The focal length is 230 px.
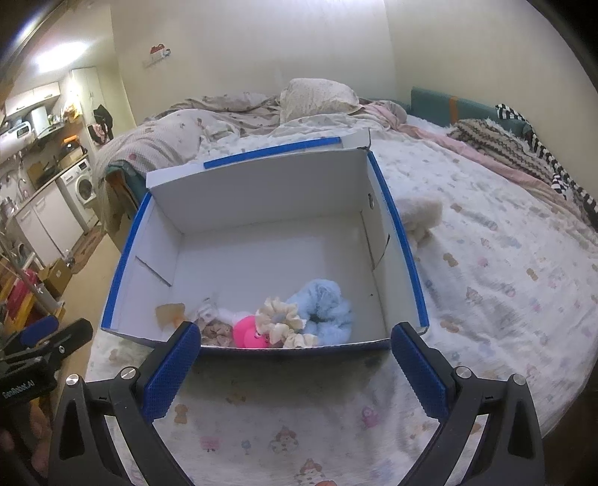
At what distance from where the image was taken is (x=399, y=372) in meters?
0.22

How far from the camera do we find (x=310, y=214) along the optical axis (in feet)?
1.21

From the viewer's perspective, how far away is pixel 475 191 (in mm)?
447

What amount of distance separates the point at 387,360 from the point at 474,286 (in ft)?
0.59

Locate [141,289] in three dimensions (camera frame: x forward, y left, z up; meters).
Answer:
(0.270, 0.221, -0.043)

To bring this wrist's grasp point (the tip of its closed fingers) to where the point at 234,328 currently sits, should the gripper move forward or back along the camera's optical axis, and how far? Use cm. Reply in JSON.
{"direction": "forward", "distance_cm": 11.9}

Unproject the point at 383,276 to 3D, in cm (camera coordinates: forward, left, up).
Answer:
(27.6, -10.8, -2.1)

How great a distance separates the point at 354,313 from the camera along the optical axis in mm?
283

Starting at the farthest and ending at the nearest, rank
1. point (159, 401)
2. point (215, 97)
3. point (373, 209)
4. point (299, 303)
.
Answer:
point (215, 97) > point (373, 209) > point (299, 303) > point (159, 401)

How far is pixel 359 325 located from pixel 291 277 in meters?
0.11

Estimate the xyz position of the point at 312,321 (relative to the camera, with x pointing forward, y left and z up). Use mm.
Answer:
(254, -17, -71)

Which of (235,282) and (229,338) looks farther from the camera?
(235,282)

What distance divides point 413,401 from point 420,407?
0.042 ft

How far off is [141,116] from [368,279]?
1986 mm

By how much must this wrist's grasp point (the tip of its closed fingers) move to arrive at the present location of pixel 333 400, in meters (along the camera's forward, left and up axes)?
(0.086, -0.038, -0.117)

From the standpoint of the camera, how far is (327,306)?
0.812ft

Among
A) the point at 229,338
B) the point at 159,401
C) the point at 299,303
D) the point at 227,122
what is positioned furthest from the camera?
the point at 227,122

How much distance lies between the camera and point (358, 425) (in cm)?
18.8

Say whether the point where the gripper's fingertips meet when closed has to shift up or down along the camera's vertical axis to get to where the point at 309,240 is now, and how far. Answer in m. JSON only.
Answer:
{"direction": "up", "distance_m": 0.064}

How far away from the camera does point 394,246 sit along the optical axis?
8.57 inches

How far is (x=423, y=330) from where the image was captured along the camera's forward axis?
0.509 ft

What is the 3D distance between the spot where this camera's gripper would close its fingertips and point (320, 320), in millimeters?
132

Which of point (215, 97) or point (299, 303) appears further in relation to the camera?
point (215, 97)

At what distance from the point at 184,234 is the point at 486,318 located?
0.52 metres

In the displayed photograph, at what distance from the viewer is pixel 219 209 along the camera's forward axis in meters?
0.35

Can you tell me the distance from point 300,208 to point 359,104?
108.2 cm
